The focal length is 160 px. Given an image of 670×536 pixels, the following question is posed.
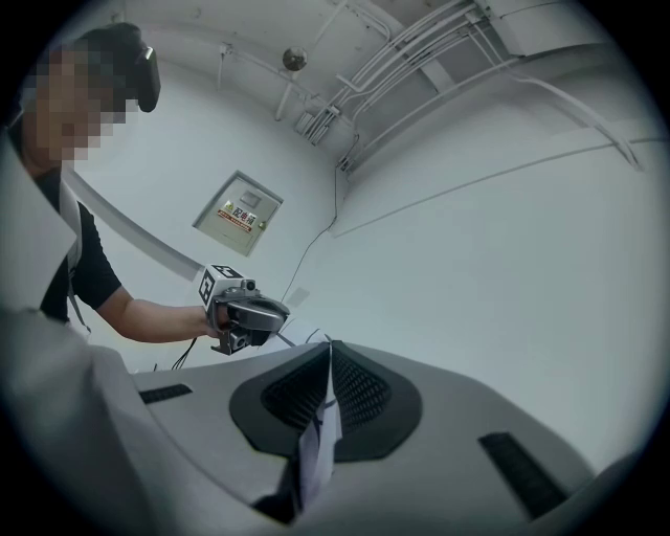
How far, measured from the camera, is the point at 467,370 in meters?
0.273

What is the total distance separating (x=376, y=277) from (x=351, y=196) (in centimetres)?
106.9

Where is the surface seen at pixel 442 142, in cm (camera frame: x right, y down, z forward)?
(66.4, -77.1, 71.9)

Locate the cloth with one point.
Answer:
(317, 449)

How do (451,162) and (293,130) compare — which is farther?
(293,130)

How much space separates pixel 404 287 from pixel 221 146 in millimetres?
1756

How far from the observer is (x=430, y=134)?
0.869 metres

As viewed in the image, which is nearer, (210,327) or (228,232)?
(210,327)

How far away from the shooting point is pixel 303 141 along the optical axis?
4.733 feet

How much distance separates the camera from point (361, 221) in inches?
40.81

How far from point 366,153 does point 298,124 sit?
2.666 feet

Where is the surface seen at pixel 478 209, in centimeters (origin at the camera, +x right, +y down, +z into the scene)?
(49.6, -19.9, 41.8)

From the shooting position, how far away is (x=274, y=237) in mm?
1213

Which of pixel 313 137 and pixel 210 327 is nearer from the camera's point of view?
pixel 210 327

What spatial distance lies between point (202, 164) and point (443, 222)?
5.520 ft

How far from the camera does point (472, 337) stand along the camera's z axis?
0.989ft

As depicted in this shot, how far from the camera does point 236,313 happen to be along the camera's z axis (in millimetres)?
221

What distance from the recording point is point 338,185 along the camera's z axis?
5.228ft
